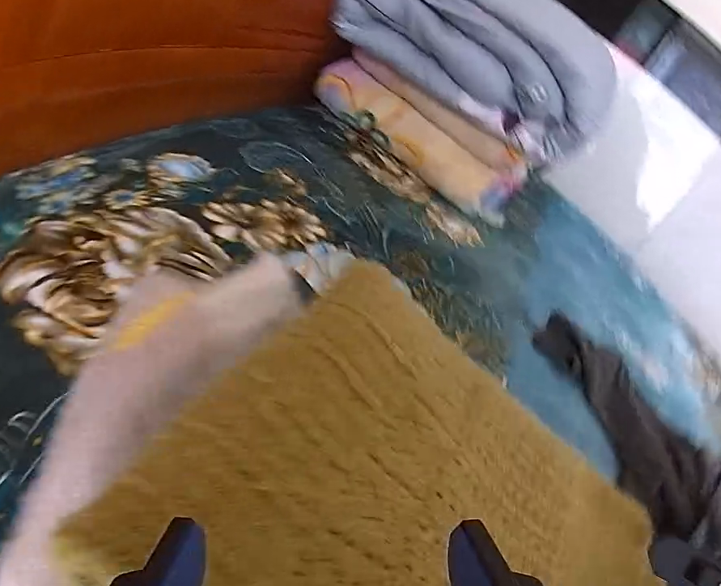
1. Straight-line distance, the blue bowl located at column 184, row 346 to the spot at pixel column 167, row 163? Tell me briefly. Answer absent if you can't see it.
absent
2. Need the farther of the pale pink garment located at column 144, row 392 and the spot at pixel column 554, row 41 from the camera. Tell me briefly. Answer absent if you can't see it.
The spot at pixel column 554, row 41 is deeper.
